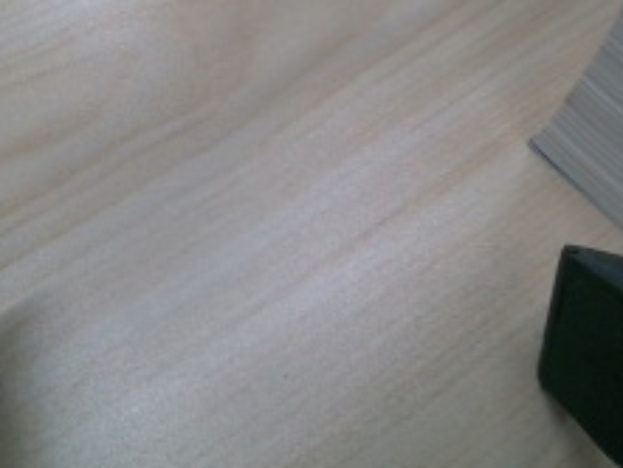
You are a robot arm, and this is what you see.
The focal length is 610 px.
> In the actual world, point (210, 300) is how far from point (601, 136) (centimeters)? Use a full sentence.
Between point (210, 300) and point (601, 136), the distance is 7.4 cm.
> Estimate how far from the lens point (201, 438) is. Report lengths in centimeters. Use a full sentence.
Looking through the camera, point (201, 438) is about 9.4 cm away.
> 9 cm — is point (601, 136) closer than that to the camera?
no
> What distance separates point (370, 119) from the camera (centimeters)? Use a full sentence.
Point (370, 119) has a depth from the camera of 12.8 cm.
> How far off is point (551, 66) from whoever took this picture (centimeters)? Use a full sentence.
Along the camera's viewing axis, point (551, 66) is 14.2 cm out.
